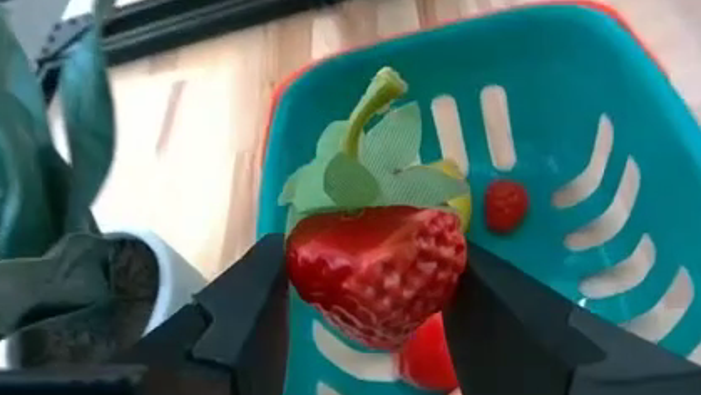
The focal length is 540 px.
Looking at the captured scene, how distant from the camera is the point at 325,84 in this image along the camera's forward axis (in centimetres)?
26.9

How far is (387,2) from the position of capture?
441 mm

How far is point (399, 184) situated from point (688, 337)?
165 millimetres

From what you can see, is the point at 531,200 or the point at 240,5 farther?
the point at 240,5

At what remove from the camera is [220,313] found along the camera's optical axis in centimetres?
7.2

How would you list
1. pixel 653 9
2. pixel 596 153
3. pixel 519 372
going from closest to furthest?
1. pixel 519 372
2. pixel 596 153
3. pixel 653 9

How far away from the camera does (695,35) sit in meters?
0.34

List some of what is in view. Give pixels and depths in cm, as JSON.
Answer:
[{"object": "red strawberry", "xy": [372, 265], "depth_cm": 9.0}]

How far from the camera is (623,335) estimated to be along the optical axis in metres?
0.07

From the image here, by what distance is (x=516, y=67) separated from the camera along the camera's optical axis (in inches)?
10.87

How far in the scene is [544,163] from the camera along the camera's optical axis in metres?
0.30

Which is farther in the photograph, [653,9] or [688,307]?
[653,9]

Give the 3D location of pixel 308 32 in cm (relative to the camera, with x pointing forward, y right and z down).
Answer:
(44.7, -3.6, -13.9)

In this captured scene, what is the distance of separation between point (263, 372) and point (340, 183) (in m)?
0.04

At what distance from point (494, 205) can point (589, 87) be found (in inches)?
2.92

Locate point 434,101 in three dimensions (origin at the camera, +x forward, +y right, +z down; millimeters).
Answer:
(298, 45, -53)

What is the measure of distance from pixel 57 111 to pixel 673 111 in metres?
0.48

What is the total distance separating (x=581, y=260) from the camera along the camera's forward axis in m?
0.28
